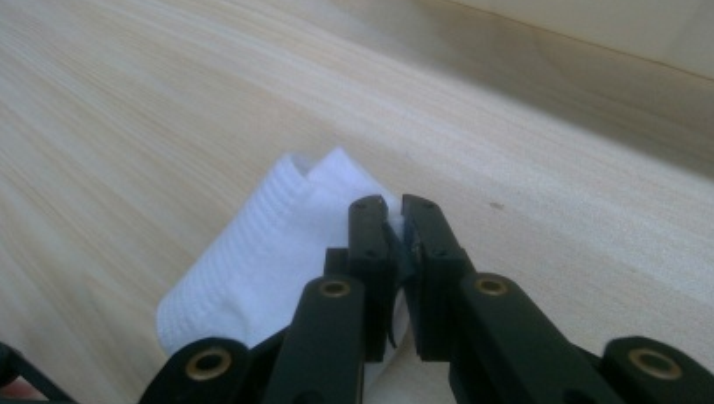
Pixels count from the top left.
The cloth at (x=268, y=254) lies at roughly 9 centimetres from the camera.
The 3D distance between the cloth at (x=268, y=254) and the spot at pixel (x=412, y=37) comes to 11 centimetres.
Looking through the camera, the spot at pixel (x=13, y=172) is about 23 centimetres away.
